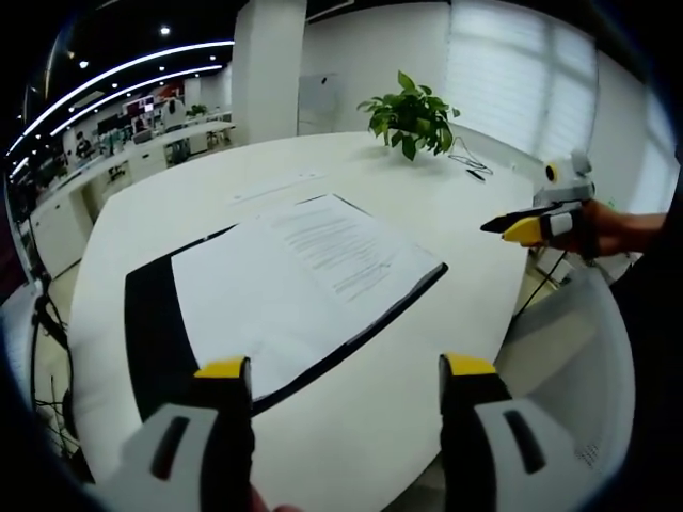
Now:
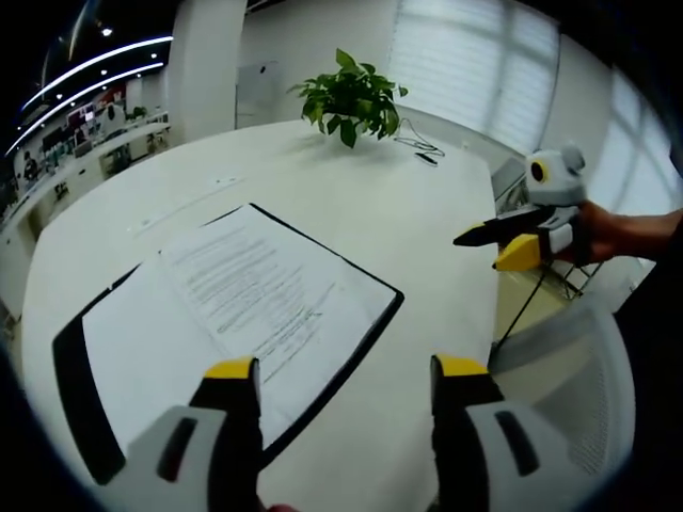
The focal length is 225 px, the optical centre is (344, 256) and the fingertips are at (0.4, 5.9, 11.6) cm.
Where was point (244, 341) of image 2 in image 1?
[333, 276]
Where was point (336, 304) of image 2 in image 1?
[401, 262]
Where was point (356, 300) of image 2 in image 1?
[415, 262]
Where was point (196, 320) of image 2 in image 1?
[294, 261]
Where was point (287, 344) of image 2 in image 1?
[365, 280]
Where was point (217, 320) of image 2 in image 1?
[312, 262]
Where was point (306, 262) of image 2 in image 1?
[379, 235]
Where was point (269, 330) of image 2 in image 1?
[352, 271]
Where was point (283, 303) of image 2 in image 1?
[362, 256]
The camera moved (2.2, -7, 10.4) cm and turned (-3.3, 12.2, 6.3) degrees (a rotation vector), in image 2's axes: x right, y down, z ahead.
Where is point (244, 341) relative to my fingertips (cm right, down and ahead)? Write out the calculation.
Match in image 1: (333, 276)
Lens distortion: too large to triangulate
Estimated depth ≈ 19.6 cm
Right of the camera ≈ -9.8 cm
Down from the camera ≈ 8.5 cm
Offset = (right, down, depth) − fingertips = (-9.8, 8.5, 19.6) − (0.4, 5.9, 11.6) = (-10.2, 2.6, 8.0) cm
Between the fingers? no
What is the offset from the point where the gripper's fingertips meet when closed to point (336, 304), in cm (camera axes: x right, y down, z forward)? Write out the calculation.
Match in image 1: (401, 262)
Lens distortion: small
Corrected for the turn = (401, 262) rotated by (3.3, -12.2, -6.3) degrees = (352, 246)
Parallax in y = 246 − 304 = -58 px
Pixels from centre = 246 − 256 = -10 px
Depth = (focal length × move down − pixels from centre × move ahead) / parallax = (225 × (-7) − (-10) × 10.4) / (-58) = (-1575 − (-104)) / (-58) = -1471 / (-58) = 25.4 cm
Right of the camera ≈ -0.8 cm
Down from the camera ≈ 5.6 cm
Offset = (right, down, depth) − fingertips = (-0.8, 5.6, 25.4) − (0.4, 5.9, 11.6) = (-1.2, -0.3, 13.8) cm
Between the fingers? no
